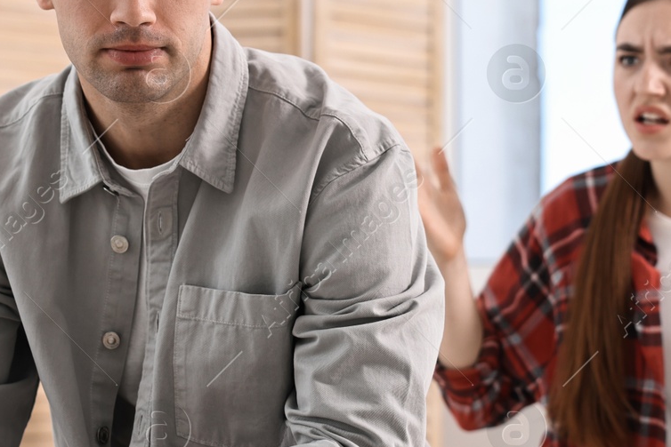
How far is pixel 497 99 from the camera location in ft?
11.4

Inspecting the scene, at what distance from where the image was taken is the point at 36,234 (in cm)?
128

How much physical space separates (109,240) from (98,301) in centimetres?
7

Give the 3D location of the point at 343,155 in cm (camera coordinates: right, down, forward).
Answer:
(1, -7, 126)

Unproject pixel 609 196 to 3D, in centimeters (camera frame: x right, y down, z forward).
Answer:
(41, -4, 184)

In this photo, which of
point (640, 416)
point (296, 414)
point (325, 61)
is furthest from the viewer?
point (325, 61)

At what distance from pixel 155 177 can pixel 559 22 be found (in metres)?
2.24

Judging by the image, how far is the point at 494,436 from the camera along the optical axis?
3.19 m

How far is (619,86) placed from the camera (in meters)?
1.83

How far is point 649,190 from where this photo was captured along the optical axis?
1.88 metres

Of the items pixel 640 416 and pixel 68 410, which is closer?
pixel 68 410

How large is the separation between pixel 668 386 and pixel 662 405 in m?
0.04

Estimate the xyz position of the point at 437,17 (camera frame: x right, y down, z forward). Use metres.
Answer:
(0.26, -0.53, 3.15)

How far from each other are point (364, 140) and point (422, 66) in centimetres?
192

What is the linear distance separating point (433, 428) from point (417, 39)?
98cm

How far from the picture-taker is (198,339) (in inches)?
48.3

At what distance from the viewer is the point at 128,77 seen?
1.24 meters

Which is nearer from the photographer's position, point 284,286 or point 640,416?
point 284,286

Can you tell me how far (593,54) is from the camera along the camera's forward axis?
3.22 metres

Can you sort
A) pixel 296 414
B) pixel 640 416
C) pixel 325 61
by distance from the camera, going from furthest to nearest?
pixel 325 61, pixel 640 416, pixel 296 414

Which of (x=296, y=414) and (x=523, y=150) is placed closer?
(x=296, y=414)

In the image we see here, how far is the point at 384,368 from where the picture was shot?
1150 mm

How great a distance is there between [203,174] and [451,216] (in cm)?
69
